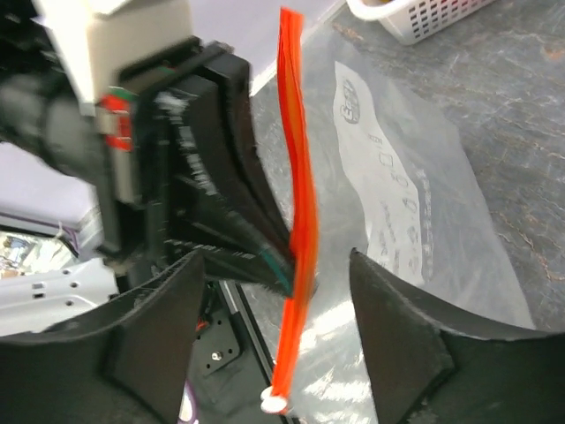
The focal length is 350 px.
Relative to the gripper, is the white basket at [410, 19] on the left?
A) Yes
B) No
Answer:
B
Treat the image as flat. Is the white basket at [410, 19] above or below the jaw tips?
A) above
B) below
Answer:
A
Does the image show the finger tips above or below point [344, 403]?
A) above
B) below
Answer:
A
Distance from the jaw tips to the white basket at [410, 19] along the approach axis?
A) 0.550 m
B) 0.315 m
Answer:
B
